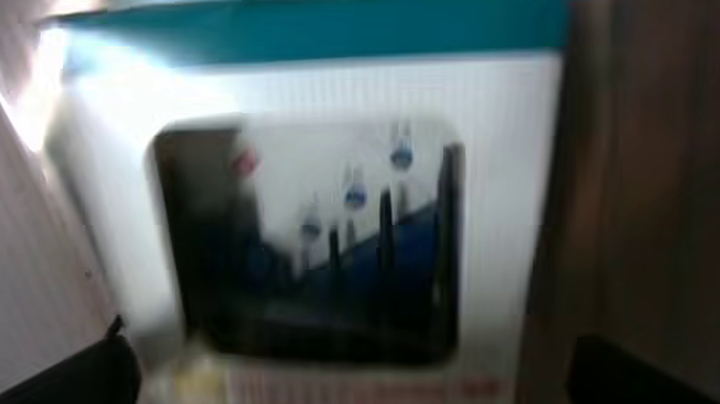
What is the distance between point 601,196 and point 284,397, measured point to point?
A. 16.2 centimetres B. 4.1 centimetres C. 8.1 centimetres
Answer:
C
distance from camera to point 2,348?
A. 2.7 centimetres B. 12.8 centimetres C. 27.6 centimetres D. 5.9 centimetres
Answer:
B
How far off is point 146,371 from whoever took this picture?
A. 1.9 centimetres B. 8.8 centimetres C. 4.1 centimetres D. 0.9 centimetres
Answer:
B
